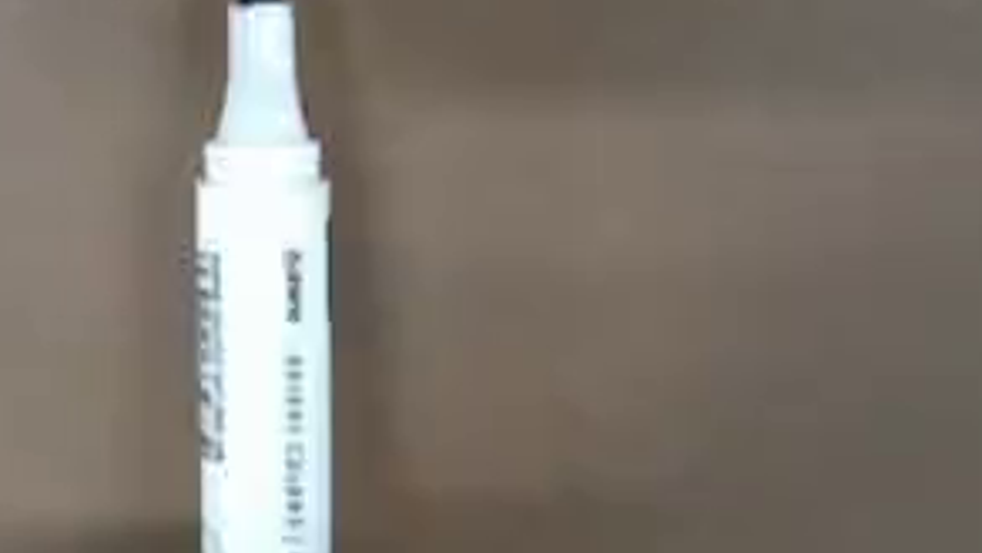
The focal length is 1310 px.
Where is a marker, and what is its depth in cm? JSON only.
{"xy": [263, 192], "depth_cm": 13.2}
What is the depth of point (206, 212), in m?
0.135
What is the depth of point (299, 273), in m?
0.134
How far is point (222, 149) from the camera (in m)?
0.134
